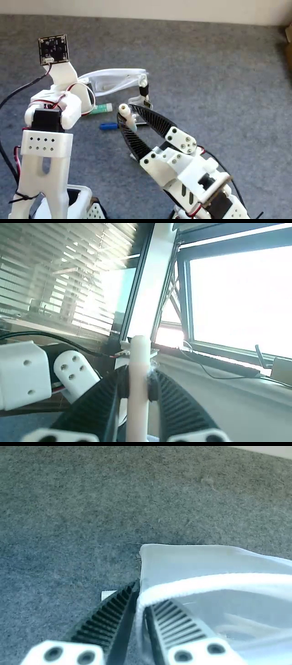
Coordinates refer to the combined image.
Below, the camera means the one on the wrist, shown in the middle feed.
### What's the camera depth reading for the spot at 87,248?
71.8 cm

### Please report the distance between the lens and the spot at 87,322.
77.0 cm

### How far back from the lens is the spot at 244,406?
48.0 cm

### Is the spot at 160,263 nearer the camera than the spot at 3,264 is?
no

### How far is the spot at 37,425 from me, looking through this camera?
58.8 cm

